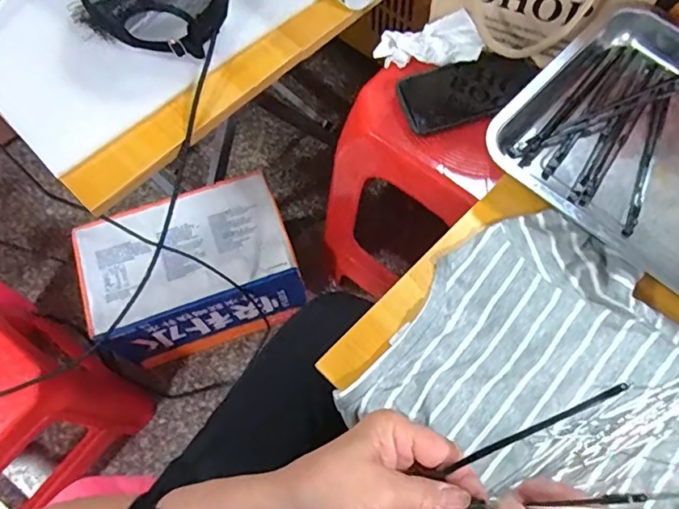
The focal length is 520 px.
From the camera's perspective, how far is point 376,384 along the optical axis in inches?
16.07

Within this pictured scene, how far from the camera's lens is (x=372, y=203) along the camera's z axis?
1131 millimetres

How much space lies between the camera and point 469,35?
64.9 cm

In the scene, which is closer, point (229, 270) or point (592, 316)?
point (592, 316)

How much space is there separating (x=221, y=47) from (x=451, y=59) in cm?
27.3

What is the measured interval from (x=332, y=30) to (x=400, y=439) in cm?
49.9

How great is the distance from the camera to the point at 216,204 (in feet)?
2.945

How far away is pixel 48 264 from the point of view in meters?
1.048

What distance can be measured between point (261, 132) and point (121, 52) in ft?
1.909

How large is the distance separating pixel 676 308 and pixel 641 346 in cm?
4.8

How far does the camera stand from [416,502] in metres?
0.302

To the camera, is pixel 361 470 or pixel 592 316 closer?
pixel 361 470

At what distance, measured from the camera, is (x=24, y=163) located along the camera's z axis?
3.788 feet

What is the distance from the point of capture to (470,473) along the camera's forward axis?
315mm

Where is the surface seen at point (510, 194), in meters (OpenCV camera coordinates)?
(0.156, -0.055, 0.477)

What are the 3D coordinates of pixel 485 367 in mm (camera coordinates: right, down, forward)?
(116, 89, 409)

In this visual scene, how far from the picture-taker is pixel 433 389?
0.403m

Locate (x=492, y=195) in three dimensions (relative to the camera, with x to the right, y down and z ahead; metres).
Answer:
(0.141, -0.054, 0.481)

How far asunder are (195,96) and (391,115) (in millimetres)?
225

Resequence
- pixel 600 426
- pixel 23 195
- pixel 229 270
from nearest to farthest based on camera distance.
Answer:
pixel 600 426 → pixel 229 270 → pixel 23 195

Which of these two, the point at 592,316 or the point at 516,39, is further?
the point at 516,39

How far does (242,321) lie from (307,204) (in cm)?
30.5

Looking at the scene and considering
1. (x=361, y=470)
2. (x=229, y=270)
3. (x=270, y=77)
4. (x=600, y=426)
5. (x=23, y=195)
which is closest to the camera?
(x=361, y=470)
